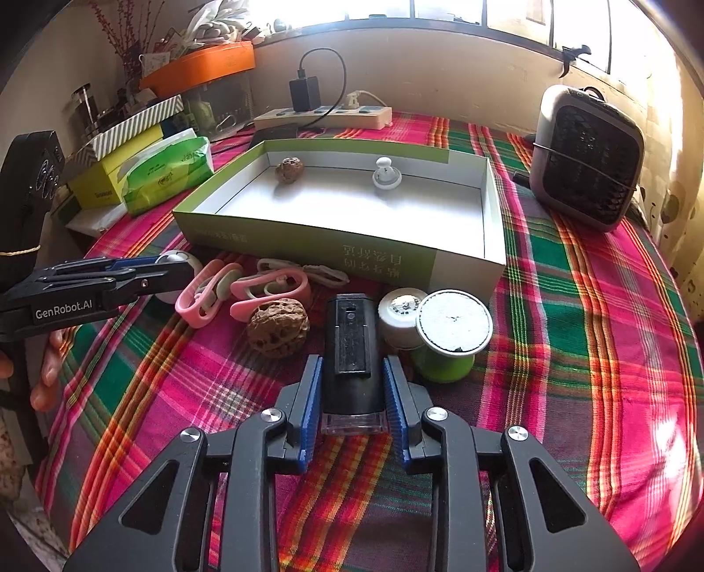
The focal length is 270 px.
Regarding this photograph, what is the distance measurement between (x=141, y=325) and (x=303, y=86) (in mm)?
440

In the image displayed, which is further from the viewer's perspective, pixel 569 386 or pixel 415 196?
pixel 415 196

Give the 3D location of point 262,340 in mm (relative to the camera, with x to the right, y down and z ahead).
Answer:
(-42, 21, 123)

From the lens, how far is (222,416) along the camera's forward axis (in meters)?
0.115

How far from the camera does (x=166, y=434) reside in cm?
10.7

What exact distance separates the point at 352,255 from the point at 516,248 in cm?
13.0

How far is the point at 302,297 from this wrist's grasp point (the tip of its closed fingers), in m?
0.046

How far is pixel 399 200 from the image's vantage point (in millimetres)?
217

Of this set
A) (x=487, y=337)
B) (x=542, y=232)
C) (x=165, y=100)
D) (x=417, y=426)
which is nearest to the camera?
(x=417, y=426)

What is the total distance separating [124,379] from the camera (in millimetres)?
128

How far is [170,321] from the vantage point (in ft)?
0.512

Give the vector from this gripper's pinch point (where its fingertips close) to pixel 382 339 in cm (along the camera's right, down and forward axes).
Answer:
(1.5, -1.5, 0.2)

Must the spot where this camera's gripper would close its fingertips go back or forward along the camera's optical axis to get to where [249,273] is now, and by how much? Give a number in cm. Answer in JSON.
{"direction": "forward", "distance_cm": 4.7}

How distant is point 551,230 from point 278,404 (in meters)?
0.251

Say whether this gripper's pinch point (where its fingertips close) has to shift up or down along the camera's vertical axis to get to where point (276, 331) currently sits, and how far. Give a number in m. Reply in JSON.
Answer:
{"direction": "up", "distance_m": 0.020}

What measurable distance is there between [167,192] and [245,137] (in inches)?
8.89

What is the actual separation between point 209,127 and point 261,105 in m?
0.161

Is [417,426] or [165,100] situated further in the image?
[165,100]

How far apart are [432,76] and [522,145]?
0.729 ft

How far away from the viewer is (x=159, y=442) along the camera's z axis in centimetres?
10.3

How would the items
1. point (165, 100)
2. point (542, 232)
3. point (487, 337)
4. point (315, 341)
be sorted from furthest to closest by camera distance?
point (165, 100) > point (542, 232) > point (315, 341) > point (487, 337)

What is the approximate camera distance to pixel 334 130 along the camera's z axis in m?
0.370

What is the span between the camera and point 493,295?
151 millimetres

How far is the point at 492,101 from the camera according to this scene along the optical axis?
0.374 m

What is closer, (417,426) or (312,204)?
(417,426)

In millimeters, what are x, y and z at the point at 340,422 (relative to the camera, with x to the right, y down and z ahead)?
(-4, 50, 98)

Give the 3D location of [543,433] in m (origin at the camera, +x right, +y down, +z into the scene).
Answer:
(0.096, 0.068, 0.096)
